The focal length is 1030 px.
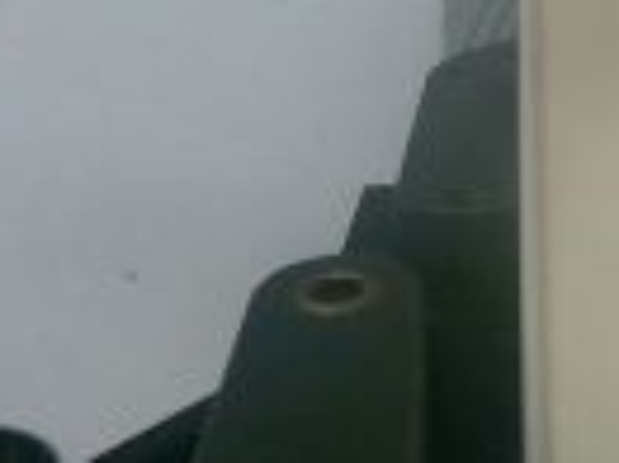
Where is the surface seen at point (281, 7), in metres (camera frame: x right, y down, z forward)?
(-0.005, -0.046, 0.213)

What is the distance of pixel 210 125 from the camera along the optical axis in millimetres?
204

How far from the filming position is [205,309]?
18.3 centimetres

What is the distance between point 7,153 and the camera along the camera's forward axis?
0.219 meters

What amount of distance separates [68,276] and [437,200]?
0.127 metres

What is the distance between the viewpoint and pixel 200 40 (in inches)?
8.53

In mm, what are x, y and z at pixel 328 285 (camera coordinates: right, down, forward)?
(2, 4, 79)

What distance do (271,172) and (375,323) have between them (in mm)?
122

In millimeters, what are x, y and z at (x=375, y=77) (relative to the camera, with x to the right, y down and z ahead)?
(13, -29, 195)

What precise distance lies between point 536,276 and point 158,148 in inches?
5.53

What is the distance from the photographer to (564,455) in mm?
67

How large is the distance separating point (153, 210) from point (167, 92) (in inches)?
1.08

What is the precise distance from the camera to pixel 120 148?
8.21 inches

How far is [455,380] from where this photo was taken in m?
0.080

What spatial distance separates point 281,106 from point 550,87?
0.123 metres

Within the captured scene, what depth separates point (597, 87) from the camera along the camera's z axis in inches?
3.07

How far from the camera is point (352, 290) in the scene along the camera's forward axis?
7.9 cm
